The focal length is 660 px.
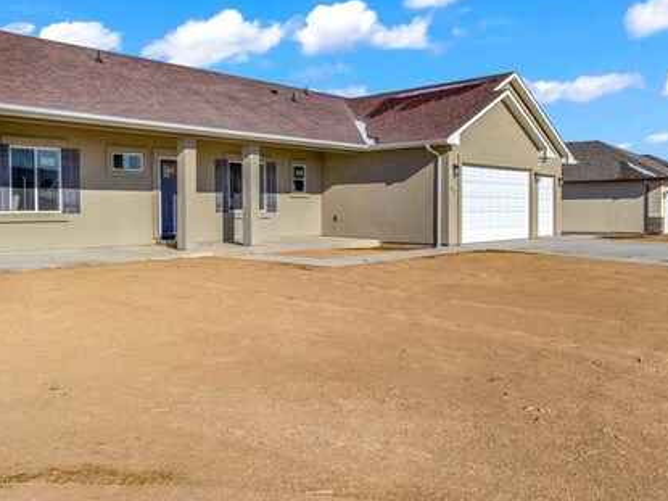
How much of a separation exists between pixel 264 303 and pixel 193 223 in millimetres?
7231

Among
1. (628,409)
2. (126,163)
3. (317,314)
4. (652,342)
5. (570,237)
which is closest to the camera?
(628,409)

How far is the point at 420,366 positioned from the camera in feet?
19.7

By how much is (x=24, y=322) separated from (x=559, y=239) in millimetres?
19927

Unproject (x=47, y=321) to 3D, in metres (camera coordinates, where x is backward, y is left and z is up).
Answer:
(-7.78, 3.45, -0.85)

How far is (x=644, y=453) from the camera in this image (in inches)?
161

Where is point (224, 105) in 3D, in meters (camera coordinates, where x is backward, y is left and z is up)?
(-18.63, 3.13, 4.14)

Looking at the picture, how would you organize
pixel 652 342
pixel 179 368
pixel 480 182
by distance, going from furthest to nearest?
1. pixel 480 182
2. pixel 652 342
3. pixel 179 368

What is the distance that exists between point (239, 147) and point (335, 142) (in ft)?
9.44

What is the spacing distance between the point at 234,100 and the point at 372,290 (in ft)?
35.8

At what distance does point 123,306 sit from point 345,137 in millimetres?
12971

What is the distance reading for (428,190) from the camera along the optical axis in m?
19.3

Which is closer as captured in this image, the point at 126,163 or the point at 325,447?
the point at 325,447

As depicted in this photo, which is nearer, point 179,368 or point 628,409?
point 628,409

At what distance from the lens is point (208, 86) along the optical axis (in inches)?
775

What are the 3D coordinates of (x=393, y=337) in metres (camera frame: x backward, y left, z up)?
(-7.18, -0.62, -0.92)

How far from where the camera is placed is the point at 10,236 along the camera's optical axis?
14.0 m

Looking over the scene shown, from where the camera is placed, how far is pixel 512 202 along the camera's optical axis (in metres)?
22.5

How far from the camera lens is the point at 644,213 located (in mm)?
31904

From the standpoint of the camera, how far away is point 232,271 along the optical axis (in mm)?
12657

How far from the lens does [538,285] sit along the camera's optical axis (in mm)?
11472

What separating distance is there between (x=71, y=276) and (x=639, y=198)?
28.0 m

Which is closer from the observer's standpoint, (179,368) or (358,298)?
(179,368)
